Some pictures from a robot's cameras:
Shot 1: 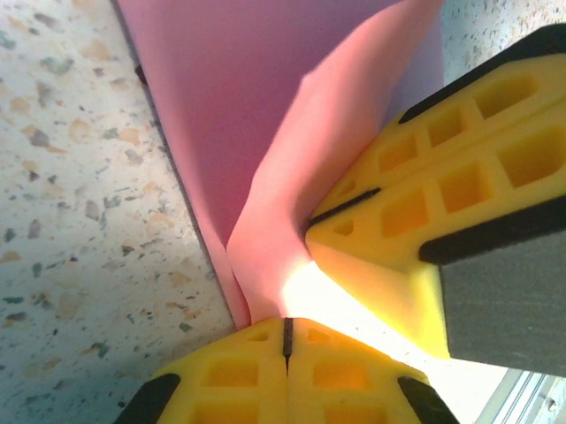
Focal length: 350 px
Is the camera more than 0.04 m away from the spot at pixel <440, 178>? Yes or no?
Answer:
Yes.
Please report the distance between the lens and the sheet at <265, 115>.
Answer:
About 0.079 m.
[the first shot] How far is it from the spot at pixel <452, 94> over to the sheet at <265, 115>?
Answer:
About 0.044 m.
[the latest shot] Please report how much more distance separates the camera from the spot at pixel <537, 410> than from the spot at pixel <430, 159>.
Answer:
About 0.212 m.
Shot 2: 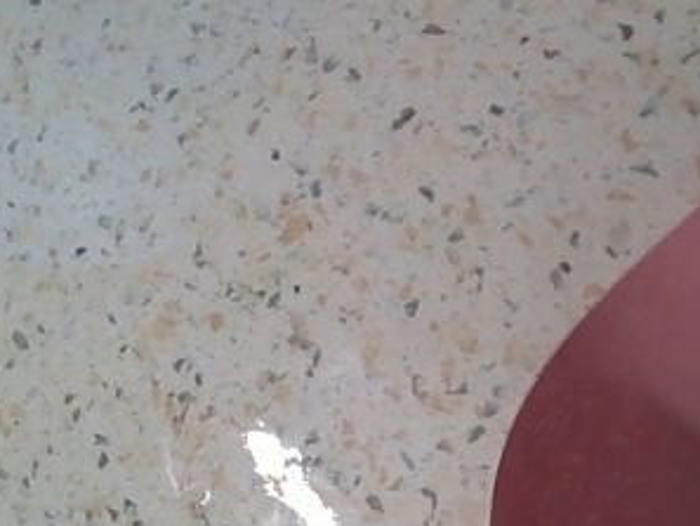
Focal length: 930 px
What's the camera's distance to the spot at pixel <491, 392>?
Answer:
About 0.128 m.
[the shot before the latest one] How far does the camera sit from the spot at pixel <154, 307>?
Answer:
About 0.072 m.
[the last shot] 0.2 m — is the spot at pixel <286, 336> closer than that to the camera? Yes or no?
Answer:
Yes.
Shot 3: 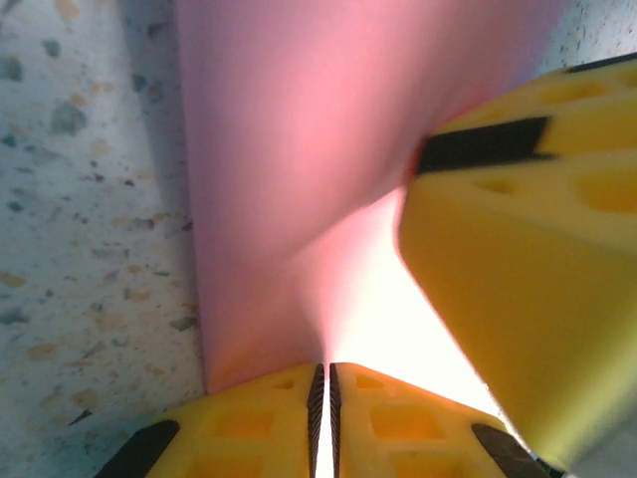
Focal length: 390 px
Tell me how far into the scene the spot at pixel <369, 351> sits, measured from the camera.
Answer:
About 0.103 m.
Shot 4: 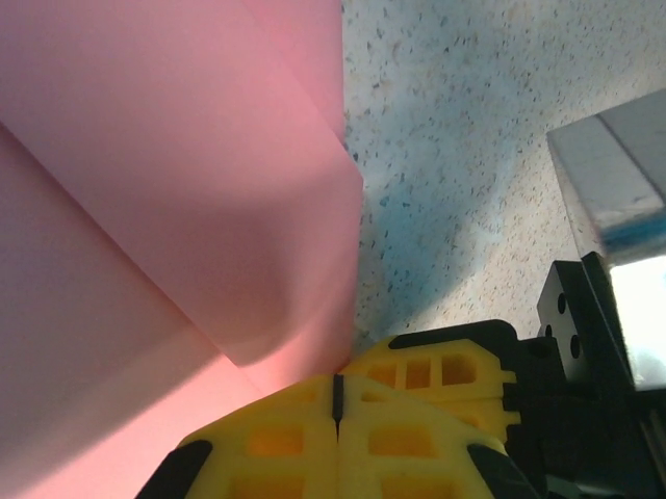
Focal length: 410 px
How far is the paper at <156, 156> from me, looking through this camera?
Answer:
About 0.072 m.
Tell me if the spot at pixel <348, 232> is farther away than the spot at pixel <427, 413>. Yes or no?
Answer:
Yes.
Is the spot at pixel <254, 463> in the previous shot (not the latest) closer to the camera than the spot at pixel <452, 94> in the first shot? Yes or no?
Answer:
Yes.
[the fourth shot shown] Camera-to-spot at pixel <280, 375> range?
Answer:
About 0.115 m.
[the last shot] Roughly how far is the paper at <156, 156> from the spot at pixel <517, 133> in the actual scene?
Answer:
About 0.158 m.
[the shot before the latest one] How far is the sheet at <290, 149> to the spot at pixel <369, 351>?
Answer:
About 0.061 m.
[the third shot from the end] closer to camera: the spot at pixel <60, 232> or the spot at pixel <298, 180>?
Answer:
The spot at pixel <298, 180>.
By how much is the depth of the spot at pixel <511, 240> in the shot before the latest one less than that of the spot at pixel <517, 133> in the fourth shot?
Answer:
0.131 m.
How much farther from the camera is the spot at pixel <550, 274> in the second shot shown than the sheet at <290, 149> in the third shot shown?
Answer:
0.061 m.
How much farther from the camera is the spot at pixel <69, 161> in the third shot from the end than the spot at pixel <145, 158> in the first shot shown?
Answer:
0.111 m.
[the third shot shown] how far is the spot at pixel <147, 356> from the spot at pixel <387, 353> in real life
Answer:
About 0.068 m.
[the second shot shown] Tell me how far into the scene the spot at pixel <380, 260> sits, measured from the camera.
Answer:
About 0.140 m.
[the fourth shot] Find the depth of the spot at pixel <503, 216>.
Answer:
About 0.198 m.
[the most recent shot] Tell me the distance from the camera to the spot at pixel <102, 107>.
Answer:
About 0.064 m.
